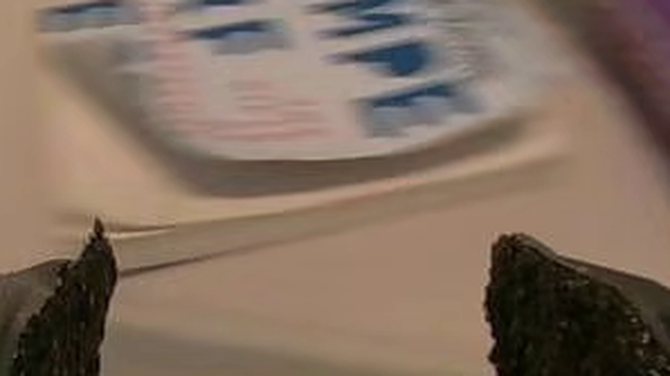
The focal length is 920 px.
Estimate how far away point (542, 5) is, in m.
0.42
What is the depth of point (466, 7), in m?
0.42
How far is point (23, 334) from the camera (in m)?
0.08
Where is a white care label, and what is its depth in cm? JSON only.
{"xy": [363, 55], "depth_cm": 40.6}
